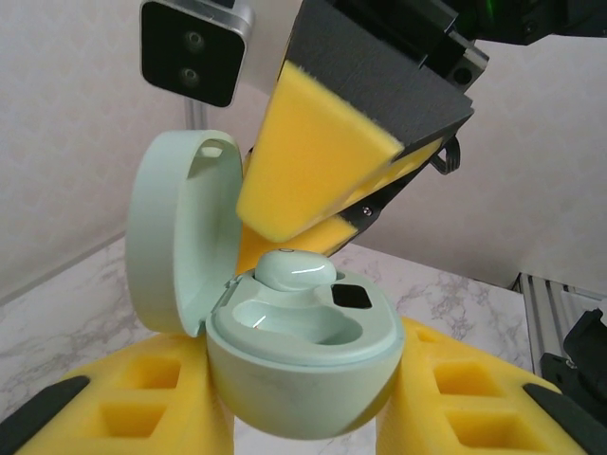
1. nearer the camera? the unseated bud or the charging case
charging case
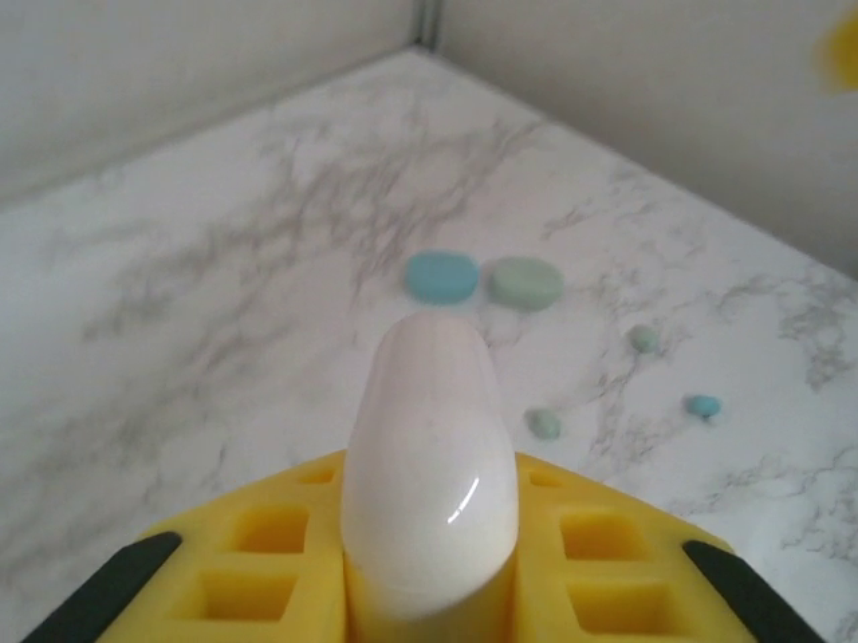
2. nearer the camera? the small pebble-like plastic charging case or the smooth white rounded plastic capsule
smooth white rounded plastic capsule
